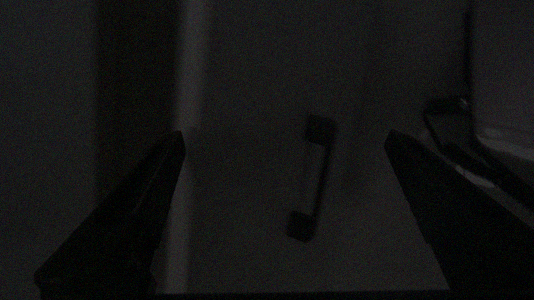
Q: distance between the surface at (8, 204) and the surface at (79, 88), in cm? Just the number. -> 8.0
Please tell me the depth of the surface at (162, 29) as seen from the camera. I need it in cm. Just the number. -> 20.5
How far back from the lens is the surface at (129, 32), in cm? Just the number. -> 18.8
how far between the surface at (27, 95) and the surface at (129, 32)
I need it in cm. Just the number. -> 7.6
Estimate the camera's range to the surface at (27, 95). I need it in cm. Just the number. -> 15.3
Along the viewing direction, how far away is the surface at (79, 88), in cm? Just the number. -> 17.2
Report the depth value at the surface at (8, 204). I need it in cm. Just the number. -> 15.7
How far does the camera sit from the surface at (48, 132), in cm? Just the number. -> 16.4
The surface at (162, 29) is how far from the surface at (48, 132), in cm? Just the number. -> 10.7
